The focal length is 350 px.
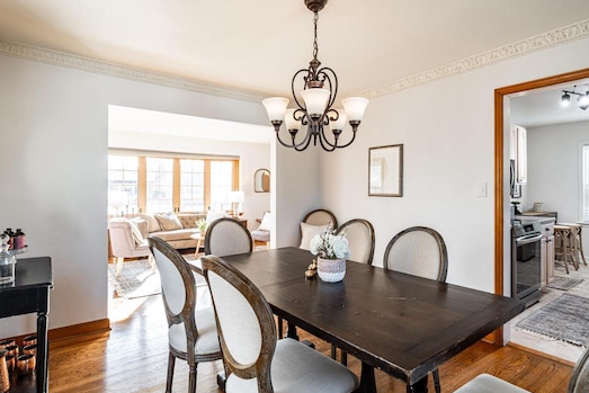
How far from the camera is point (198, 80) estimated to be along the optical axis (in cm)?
351

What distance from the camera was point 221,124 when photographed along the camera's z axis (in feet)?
13.4

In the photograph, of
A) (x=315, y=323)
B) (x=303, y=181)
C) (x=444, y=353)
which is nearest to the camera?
(x=444, y=353)

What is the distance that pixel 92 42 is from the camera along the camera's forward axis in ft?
8.65

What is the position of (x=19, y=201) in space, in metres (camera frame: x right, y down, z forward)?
(-2.14, 0.03, 2.79)

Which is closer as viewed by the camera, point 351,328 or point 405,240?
point 351,328

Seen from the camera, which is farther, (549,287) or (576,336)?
(549,287)

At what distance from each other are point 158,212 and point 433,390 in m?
6.55

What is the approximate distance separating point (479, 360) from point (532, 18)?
244 cm

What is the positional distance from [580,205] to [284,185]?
17.0 feet

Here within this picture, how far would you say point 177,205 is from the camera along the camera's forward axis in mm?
7673

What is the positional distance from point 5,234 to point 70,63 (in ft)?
4.99

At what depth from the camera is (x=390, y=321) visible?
4.70 ft

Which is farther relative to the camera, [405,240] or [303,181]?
[303,181]

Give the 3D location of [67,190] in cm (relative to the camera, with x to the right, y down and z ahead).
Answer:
(-189, -5, 296)

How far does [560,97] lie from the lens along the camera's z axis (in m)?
4.14

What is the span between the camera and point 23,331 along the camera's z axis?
286 centimetres

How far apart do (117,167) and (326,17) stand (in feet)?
20.2

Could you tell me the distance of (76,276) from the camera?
9.91 ft

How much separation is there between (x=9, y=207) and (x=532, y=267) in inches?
190

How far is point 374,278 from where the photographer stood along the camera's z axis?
82.2 inches

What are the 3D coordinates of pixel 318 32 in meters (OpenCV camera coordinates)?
(0.17, -1.16, 2.42)

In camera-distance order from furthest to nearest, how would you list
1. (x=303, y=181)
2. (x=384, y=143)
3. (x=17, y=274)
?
(x=303, y=181), (x=384, y=143), (x=17, y=274)
